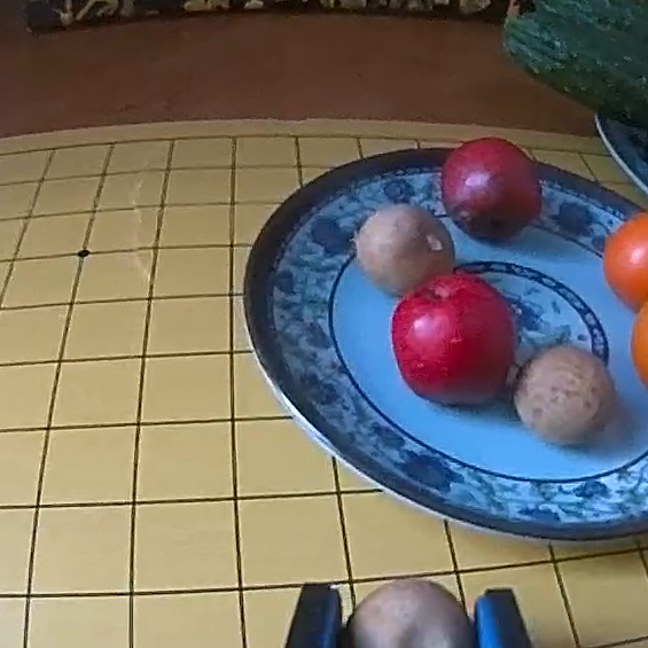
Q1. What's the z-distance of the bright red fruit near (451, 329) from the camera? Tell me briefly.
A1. Looking through the camera, the bright red fruit near (451, 329) is about 155 millimeters away.

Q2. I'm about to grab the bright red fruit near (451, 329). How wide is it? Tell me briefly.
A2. The real width of the bright red fruit near (451, 329) is roughly 29 millimeters.

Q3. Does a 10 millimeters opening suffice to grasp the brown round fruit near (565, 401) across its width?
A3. no

